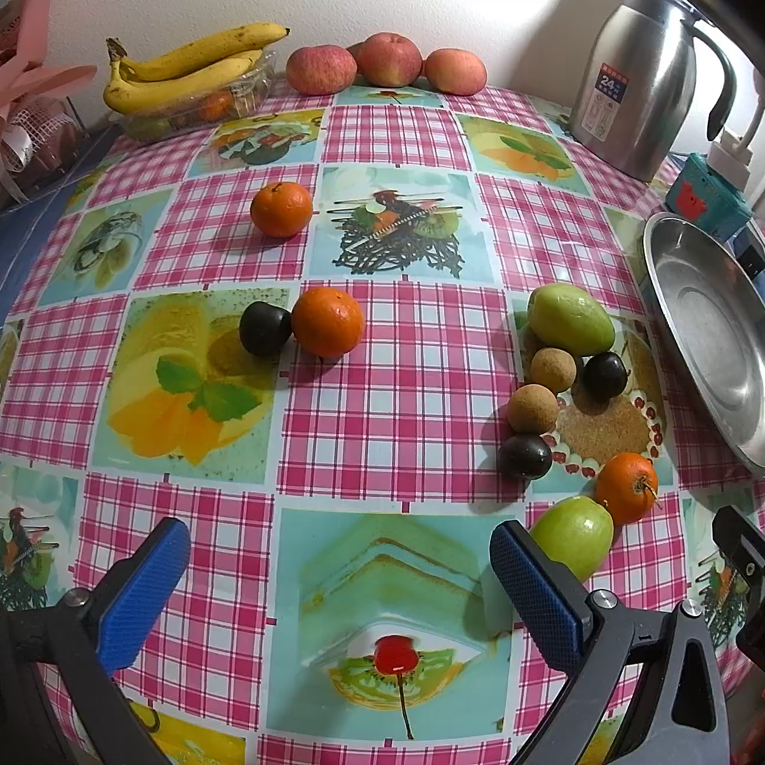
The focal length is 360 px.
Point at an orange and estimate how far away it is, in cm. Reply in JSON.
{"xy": [325, 314], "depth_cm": 16.4}
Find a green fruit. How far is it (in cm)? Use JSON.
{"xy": [564, 314], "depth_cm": 15.3}
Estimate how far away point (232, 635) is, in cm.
14.4
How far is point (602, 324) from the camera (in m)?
0.150
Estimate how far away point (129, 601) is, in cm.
6.7
